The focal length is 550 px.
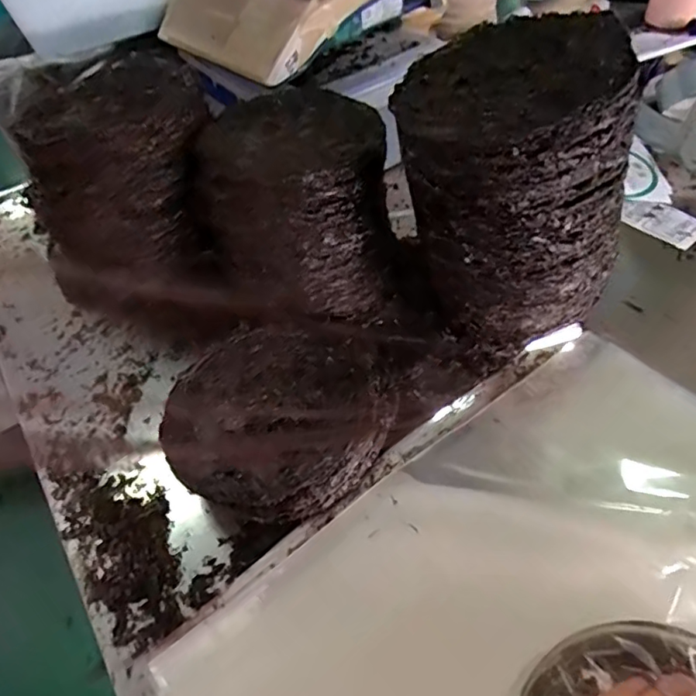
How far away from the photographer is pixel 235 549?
19.90 inches

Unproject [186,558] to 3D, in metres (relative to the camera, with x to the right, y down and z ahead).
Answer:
(-0.147, 0.192, 0.503)

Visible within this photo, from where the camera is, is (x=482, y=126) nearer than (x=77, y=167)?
Yes

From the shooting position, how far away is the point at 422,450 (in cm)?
52.8

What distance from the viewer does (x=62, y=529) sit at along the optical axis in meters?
0.543

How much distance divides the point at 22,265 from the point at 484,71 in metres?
0.733

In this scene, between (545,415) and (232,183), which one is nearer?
(232,183)

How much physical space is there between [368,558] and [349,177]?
1.172ft

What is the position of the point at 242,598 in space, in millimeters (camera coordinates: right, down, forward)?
(-87, 209, 459)

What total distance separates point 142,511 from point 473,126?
0.460m

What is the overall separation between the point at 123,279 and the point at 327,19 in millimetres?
426

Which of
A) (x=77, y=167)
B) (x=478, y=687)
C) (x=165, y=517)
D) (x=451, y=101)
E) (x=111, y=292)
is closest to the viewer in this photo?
(x=478, y=687)

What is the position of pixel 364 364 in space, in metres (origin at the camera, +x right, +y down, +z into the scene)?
(0.017, 0.017, 0.561)

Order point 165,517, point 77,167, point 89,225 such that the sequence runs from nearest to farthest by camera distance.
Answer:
point 165,517 → point 77,167 → point 89,225

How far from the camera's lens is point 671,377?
0.592 metres

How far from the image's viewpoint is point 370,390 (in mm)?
528

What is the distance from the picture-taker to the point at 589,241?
506 mm

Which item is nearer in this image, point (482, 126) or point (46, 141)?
point (482, 126)

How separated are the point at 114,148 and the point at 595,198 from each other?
18.39 inches

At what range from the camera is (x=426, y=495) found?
49.0 cm

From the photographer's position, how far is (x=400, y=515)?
484 millimetres

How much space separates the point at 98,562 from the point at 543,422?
46.5 centimetres

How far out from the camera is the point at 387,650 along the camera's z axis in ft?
1.453
